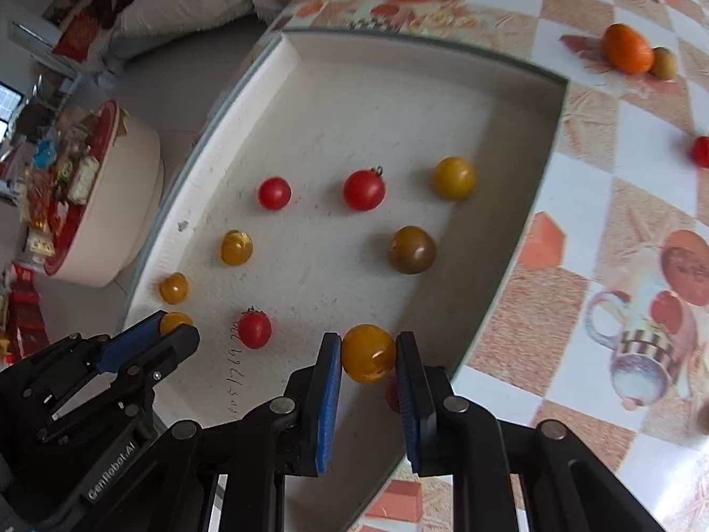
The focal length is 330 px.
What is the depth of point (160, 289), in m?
0.194
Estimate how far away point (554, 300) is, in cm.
14.2
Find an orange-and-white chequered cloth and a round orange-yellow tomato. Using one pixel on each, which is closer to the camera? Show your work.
Orange-and-white chequered cloth: at (613, 154), depth ≈ 14.2 cm
Round orange-yellow tomato: at (368, 353), depth ≈ 11.4 cm
Compare the depths: 11.4 < 14.2
Answer: round orange-yellow tomato
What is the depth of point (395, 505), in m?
0.142
